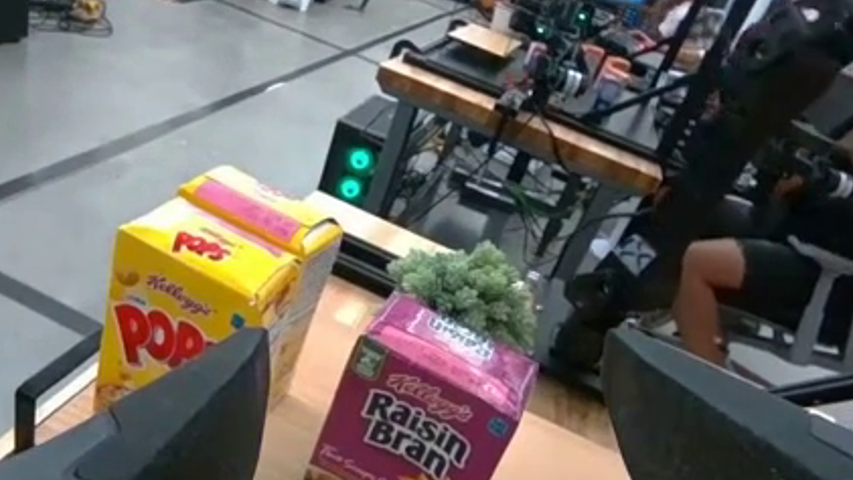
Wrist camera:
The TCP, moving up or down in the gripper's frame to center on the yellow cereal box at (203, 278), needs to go 0.049 meters down.
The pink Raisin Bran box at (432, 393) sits 0.260 meters from the camera.
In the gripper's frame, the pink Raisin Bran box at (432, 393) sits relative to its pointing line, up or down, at 0.088 meters down.
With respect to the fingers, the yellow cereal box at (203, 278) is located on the left.
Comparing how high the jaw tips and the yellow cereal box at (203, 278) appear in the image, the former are lower.
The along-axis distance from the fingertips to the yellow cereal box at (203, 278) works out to 0.152 meters.
